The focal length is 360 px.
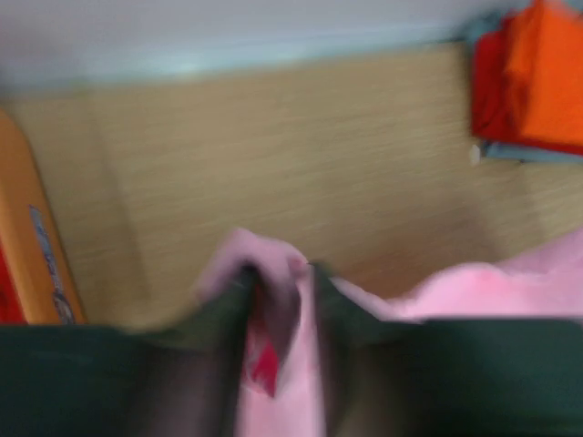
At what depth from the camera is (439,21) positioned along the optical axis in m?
0.564

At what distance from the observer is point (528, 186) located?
0.591 m

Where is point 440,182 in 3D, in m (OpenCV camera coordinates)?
(0.229, -0.059, 0.551)

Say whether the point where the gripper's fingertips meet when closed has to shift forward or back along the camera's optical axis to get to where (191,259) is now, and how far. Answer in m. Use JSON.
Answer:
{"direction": "forward", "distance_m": 0.298}

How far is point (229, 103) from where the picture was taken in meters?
0.491

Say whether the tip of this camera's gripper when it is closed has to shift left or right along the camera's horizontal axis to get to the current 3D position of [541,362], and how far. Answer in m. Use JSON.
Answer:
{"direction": "right", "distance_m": 0.026}

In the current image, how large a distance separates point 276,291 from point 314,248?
36.0cm

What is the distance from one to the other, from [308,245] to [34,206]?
12.46 inches

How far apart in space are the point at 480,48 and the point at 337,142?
0.915 ft

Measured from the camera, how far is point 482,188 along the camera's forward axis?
0.569 m

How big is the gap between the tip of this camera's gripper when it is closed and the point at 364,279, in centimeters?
36.9

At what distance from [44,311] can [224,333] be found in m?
0.285

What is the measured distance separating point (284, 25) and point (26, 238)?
1.295 ft

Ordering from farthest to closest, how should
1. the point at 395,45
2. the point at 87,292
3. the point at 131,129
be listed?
1. the point at 395,45
2. the point at 131,129
3. the point at 87,292

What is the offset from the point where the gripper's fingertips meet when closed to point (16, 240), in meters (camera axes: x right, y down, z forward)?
(-0.218, -0.002, 0.134)

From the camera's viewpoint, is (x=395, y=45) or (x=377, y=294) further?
(x=395, y=45)

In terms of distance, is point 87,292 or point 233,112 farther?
point 233,112

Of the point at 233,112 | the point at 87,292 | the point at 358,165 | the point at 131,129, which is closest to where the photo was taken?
the point at 87,292

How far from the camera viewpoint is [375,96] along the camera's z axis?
0.549 meters

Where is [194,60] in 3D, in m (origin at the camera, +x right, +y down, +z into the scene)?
(-0.134, -0.219, 0.487)

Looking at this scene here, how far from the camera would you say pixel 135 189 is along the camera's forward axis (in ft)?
1.458

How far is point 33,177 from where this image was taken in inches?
15.72

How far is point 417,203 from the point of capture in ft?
1.758

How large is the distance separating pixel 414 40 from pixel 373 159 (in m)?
0.224

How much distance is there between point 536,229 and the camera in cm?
58.2

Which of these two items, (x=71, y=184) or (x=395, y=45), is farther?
(x=395, y=45)

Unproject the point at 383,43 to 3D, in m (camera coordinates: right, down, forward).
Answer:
(0.144, -0.281, 0.563)
